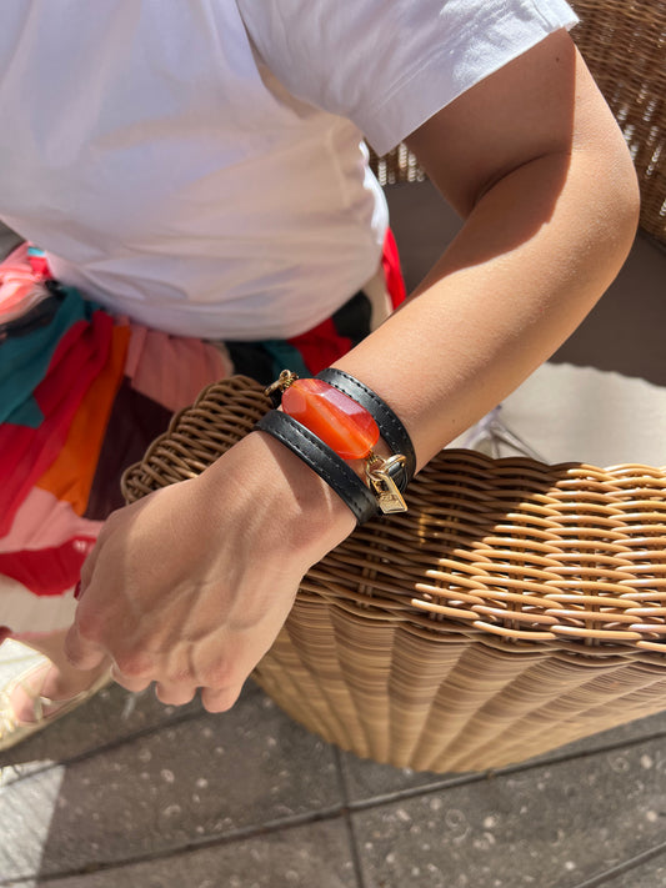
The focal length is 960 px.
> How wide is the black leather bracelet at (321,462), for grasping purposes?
About 0.4 in, judging by the image.
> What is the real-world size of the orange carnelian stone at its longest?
1.6 in.
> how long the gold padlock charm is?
close to 0.9 in
